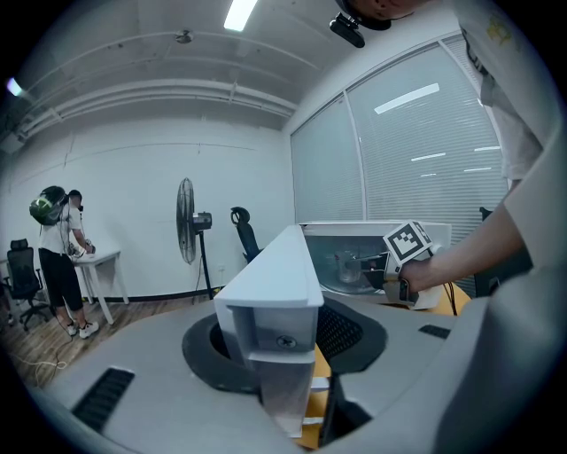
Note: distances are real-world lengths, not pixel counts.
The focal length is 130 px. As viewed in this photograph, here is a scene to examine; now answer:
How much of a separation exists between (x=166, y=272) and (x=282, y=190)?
2051 mm

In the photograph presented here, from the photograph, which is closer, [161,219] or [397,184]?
[397,184]

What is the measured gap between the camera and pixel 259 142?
6.471 feet

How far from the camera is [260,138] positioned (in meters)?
1.98

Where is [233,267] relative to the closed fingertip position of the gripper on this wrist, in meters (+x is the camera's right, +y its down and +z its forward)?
(-0.724, 0.540, 1.665)

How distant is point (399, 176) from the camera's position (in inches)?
30.62

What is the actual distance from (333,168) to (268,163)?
1.13 metres

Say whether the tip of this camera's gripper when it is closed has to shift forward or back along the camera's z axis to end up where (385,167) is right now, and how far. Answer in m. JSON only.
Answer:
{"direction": "forward", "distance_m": 0.746}

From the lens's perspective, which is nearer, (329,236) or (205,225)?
(329,236)

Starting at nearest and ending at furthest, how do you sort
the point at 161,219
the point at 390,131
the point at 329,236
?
the point at 329,236 < the point at 390,131 < the point at 161,219

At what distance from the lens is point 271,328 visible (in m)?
0.06

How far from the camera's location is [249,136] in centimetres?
190.2

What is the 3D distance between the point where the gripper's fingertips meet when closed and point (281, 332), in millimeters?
51

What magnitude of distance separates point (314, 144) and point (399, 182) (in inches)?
44.19

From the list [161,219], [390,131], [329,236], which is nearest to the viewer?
[329,236]

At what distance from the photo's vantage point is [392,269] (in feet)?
0.68

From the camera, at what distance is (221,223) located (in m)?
1.72

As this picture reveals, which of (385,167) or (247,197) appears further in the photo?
(247,197)

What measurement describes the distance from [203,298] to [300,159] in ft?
7.62

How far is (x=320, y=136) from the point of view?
1420 millimetres

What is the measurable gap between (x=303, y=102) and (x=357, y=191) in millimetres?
1641

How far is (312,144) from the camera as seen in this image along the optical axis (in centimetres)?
154.9

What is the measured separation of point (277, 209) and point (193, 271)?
1.50m

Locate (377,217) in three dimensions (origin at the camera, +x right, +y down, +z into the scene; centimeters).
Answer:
(76.2, -6.2, 96.3)

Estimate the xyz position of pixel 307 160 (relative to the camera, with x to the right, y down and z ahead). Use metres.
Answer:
(0.310, -0.860, 1.648)

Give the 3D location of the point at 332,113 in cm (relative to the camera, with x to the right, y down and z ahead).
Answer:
(54.6, -127.0, 120.4)

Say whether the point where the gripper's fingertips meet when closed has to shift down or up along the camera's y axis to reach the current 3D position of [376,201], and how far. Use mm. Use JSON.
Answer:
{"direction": "up", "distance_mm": 246}
